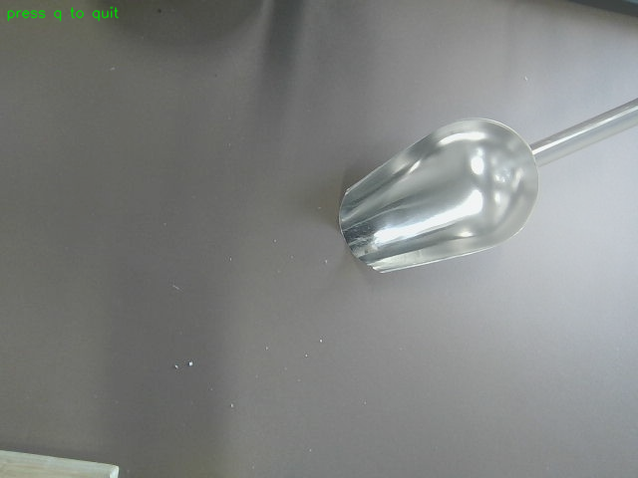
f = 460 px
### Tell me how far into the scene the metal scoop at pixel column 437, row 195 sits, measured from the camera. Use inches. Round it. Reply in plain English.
That's 14 inches.

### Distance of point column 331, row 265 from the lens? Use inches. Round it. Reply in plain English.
The depth is 15 inches.

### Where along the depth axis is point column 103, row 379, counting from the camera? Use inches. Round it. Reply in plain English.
It's 14 inches away.

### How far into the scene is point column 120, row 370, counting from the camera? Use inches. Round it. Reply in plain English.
Maybe 14 inches.

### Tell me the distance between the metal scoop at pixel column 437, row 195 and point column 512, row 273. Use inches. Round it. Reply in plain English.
4 inches or so.

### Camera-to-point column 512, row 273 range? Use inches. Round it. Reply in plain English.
Point column 512, row 273 sits about 15 inches away.

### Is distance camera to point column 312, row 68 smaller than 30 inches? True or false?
True

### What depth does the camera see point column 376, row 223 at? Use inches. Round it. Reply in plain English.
Estimated at 14 inches.

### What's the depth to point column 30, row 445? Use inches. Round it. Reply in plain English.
14 inches or so.

